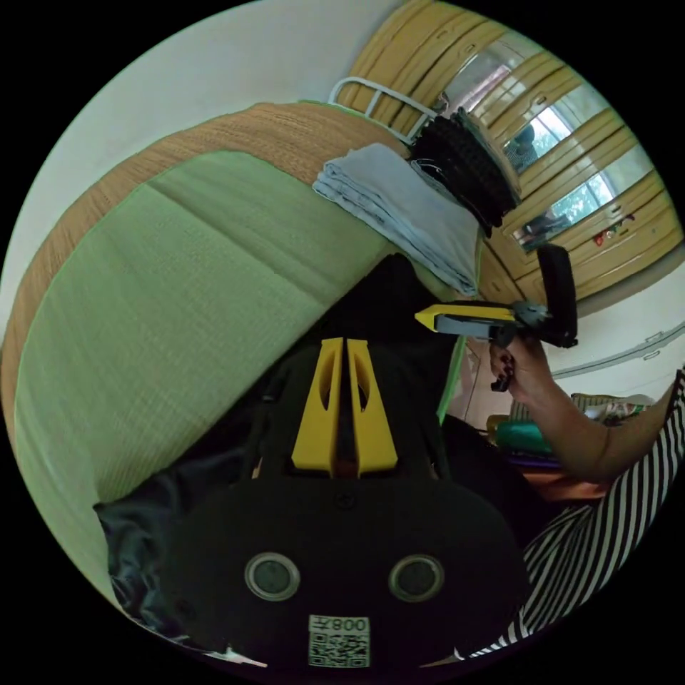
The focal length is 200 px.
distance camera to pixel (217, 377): 21.6 cm
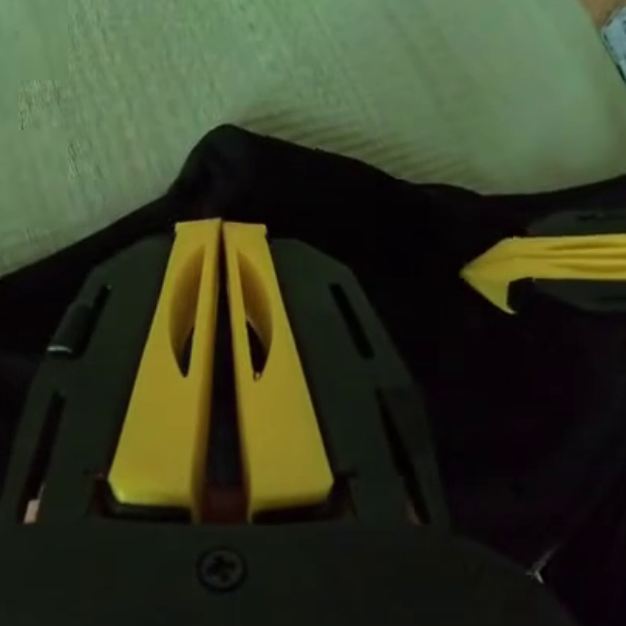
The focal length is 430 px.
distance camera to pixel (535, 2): 44.1 cm
